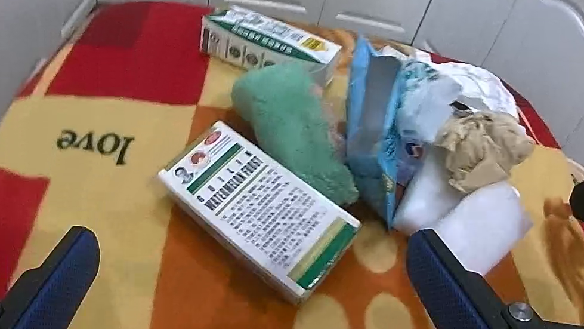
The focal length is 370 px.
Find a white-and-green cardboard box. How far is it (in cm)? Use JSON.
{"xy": [261, 212], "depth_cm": 18.3}
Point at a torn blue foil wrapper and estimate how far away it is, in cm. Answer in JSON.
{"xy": [377, 125], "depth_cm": 19.2}
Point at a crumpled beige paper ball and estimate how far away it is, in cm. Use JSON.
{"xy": [482, 149], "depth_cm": 17.6}
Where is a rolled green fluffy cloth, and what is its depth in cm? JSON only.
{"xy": [294, 125], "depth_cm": 21.9}
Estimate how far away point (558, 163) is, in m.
0.320
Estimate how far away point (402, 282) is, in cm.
19.5
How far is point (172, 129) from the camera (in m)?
0.258
